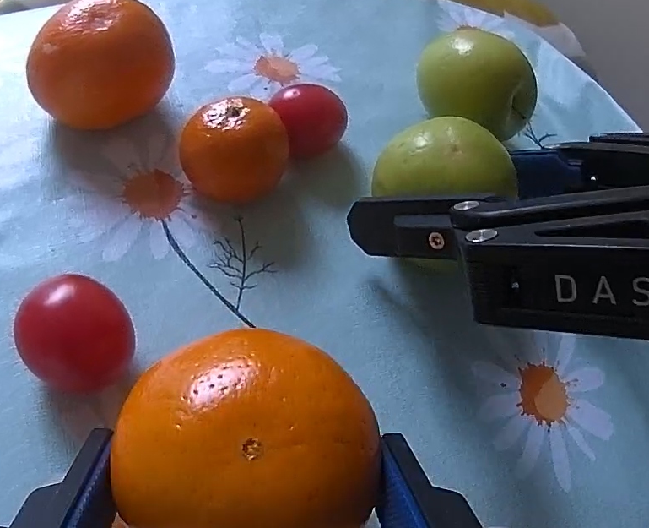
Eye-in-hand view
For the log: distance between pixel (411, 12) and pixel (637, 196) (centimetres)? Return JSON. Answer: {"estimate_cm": 24.7}
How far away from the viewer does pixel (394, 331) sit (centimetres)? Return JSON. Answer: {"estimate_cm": 16.8}
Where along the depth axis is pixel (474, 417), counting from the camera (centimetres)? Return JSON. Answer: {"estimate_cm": 15.7}
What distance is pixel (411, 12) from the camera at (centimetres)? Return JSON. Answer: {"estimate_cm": 30.7}
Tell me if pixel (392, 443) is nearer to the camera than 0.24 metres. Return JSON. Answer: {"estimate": true}
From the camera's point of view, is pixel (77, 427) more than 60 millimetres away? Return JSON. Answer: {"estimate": true}
